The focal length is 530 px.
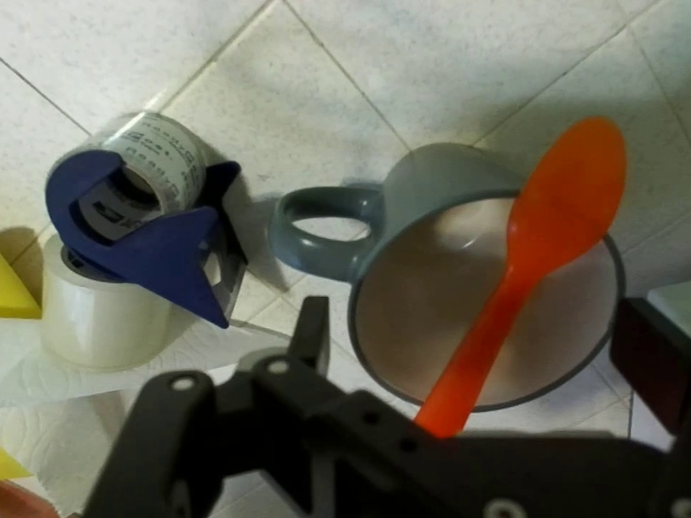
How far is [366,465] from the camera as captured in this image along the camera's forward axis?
83 mm

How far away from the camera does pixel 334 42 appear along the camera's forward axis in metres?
0.232

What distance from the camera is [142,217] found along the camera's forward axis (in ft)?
0.809

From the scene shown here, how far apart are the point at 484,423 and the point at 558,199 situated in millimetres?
254

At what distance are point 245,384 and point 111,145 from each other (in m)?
0.132

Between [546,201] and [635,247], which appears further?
[635,247]

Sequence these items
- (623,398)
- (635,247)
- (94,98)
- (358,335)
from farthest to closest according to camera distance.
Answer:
(623,398) > (635,247) > (94,98) > (358,335)

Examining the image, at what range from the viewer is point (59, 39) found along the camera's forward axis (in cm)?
23.0

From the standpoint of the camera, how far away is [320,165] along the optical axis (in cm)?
26.0

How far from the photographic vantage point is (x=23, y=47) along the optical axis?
232mm

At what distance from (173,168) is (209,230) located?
31 mm

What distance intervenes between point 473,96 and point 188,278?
15.2 cm

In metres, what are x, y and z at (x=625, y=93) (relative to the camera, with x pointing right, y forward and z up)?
(0.133, 0.245, 0.079)

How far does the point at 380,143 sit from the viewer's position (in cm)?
25.5

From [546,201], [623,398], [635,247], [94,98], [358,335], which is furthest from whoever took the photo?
[623,398]

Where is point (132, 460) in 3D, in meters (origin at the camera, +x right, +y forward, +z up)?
(-0.035, 0.088, -0.033)

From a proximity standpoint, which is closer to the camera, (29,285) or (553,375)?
(553,375)

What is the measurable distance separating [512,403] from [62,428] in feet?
0.757

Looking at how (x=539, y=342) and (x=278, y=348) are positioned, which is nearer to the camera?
(x=539, y=342)

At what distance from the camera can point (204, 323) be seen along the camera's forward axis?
0.294 m

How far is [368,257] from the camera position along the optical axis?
0.175 meters

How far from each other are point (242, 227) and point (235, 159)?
0.122 ft

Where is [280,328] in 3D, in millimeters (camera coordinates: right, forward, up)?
(-38, 312, -41)
